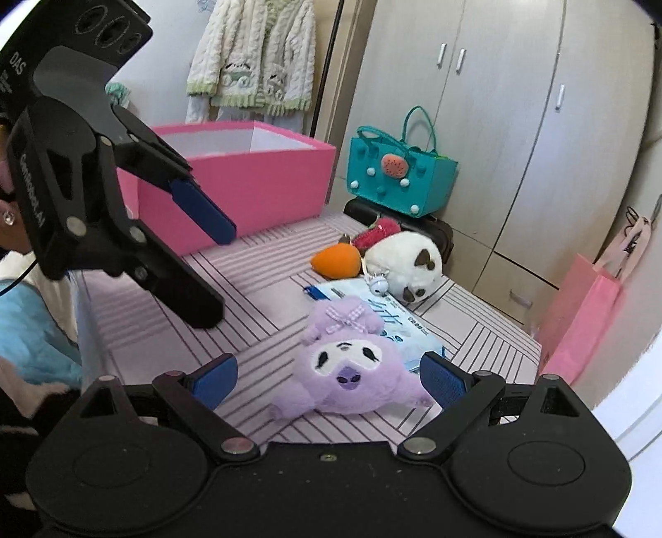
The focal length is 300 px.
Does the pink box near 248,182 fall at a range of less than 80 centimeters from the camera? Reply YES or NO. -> YES.
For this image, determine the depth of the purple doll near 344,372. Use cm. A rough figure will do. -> 20 centimeters.
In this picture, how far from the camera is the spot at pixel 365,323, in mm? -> 232 millimeters.
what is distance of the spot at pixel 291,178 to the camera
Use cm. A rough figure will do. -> 38 centimeters.
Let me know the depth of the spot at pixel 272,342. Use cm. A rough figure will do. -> 25 centimeters.
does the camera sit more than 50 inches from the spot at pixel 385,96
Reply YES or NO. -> NO.
